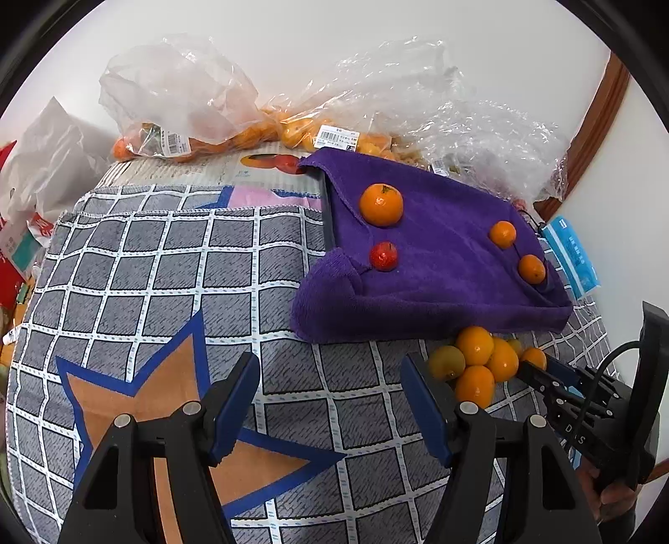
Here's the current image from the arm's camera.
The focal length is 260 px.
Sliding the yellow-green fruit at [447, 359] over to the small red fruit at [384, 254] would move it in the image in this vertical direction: up.
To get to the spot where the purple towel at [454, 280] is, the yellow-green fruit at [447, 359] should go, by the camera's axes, 38 mm right, 59 mm up and 66 mm forward.
